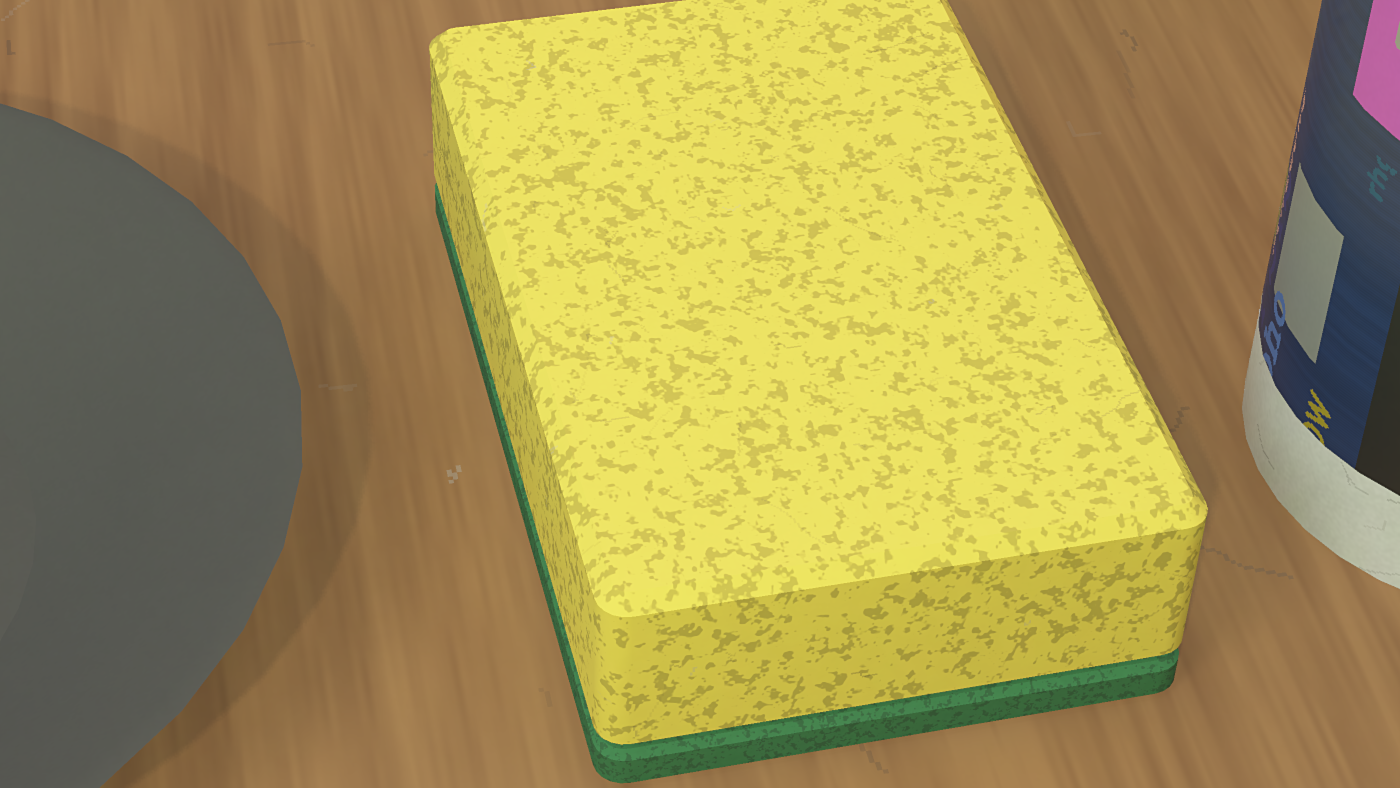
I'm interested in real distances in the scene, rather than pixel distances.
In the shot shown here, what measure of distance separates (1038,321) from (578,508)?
0.07 metres

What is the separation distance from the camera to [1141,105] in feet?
1.51

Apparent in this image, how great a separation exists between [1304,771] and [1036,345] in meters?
0.06

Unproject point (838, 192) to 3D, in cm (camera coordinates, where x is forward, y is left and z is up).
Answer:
(39.4, -1.8, 2.6)

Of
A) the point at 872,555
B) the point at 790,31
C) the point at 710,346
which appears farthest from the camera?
the point at 790,31

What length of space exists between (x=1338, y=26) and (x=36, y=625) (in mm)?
171

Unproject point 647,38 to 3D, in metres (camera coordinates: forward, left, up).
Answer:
(0.417, 0.007, 0.048)

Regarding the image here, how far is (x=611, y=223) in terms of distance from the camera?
0.39 meters

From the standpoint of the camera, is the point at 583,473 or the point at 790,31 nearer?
the point at 583,473

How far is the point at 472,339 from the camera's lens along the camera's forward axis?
1.364 feet

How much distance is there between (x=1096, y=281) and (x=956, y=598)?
0.09m

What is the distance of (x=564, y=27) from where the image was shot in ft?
1.37

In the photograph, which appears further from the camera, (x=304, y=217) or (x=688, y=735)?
(x=304, y=217)

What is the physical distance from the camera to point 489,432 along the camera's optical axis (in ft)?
1.33

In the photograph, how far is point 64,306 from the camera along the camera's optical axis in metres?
0.40

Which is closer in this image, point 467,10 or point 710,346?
point 710,346

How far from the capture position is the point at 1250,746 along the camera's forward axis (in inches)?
14.50

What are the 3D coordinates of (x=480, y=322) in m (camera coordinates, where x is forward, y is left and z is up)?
(0.405, 0.029, 0.009)

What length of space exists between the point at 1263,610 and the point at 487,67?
0.12m

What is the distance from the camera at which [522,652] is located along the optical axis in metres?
0.38

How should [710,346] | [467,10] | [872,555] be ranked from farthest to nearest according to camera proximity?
[467,10], [710,346], [872,555]

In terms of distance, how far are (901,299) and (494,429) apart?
0.06 meters

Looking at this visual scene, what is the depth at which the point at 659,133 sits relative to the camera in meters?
0.40
